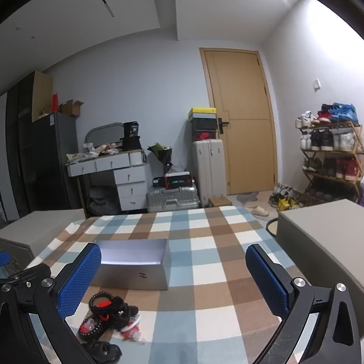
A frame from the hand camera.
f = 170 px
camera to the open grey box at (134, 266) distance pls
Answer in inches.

About 10.6 inches.

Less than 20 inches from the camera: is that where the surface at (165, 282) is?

Yes.

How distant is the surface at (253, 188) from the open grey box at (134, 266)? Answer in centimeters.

About 232.0 centimeters.

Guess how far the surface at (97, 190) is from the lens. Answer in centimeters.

About 197.9 centimeters.

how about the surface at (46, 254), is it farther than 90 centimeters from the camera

No.

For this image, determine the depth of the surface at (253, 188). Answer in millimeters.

About 2308 millimeters.

